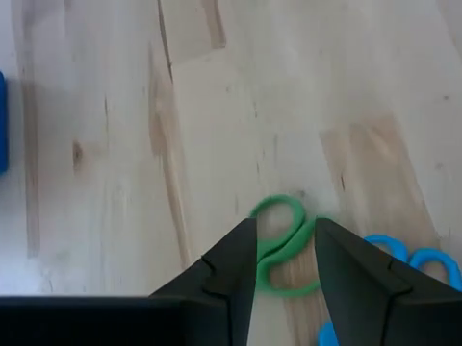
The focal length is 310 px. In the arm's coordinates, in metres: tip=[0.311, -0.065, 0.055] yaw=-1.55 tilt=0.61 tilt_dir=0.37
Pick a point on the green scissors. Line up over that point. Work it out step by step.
Green scissors: at (276, 250)
Where the gripper would land: (305, 236)
Offset right in the picture ≈ -0.017 m
Offset up in the picture ≈ -0.009 m
Picture right, in the arm's axes = (cos(yaw), sin(yaw)) = (cos(-1.55), sin(-1.55)) = (0.021, -1.000)
Picture up, in the arm's axes = (-sin(yaw), cos(yaw)) = (1.000, 0.021)
Move = offset right * picture right + offset up * picture up = -0.017 * (0.021, -1.000) + (-0.009) * (1.000, 0.021) = (-0.009, 0.017) m
Goal = tip + move = (0.311, -0.065) + (-0.009, 0.017) = (0.302, -0.048) m
Length of the move = sqrt((-0.009)^2 + 0.017^2) = 0.019 m
Lined up before moving (within 0.02 m)? 0.019 < 0.02, so yes
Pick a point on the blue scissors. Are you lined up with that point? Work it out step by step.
Blue scissors: at (425, 255)
Where the gripper would land: (305, 236)
Offset right in the picture ≈ 0.060 m
Offset up in the picture ≈ -0.010 m
Picture right, in the arm's axes = (cos(yaw), sin(yaw)) = (cos(-1.55), sin(-1.55)) = (0.021, -1.000)
Picture up, in the arm's axes = (-sin(yaw), cos(yaw)) = (1.000, 0.021)
Move = offset right * picture right + offset up * picture up = 0.060 * (0.021, -1.000) + (-0.010) * (1.000, 0.021) = (-0.009, -0.060) m
Goal = tip + move = (0.311, -0.065) + (-0.009, -0.060) = (0.302, -0.125) m
Length of the move = sqrt((-0.009)^2 + (-0.060)^2) = 0.061 m
Lined up (within 0.02 m)? 0.061 >= 0.02, so no
